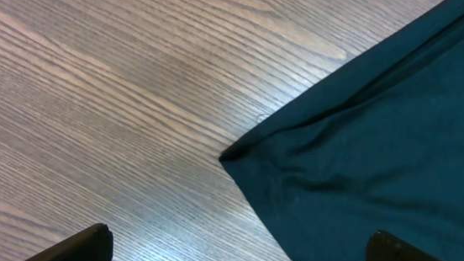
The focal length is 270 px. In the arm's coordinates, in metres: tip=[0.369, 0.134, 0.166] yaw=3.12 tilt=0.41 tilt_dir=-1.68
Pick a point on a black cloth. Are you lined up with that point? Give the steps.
Black cloth: pixel (379, 155)
Spot straight below the gripper: (233, 169)
Offset right in the image ≈ 0.145 m
Offset up in the image ≈ 0.016 m
Image right, in the arm's axes = (cos(yaw), sin(yaw)) = (cos(3.12), sin(3.12)) = (-1.000, 0.022)
Image up, in the arm's axes = (-sin(yaw), cos(yaw)) = (-0.022, -1.000)
Move = offset right · image right + offset up · image up = 0.145 · (-1.000, 0.022) + 0.016 · (-0.022, -1.000) = (-0.145, -0.013) m
Target = tip + move = (0.369, 0.134) + (-0.145, -0.013) = (0.224, 0.121) m
Distance to move = √((-0.145)² + (-0.013)²) = 0.146 m
Lined up (within 0.02 m)? 0.146 ≥ 0.02, so no
